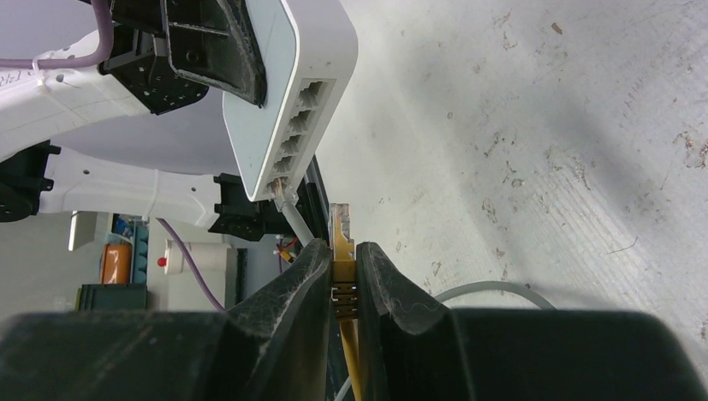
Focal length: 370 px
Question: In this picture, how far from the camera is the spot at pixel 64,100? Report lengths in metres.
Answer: 0.302 metres

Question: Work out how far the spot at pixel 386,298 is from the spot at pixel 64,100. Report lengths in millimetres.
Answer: 346 millimetres

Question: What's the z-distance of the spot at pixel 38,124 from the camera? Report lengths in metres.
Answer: 0.318 metres

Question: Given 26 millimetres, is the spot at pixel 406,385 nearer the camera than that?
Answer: no

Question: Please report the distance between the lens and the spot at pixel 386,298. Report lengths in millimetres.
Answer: 85 millimetres

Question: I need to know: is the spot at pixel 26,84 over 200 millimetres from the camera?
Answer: yes

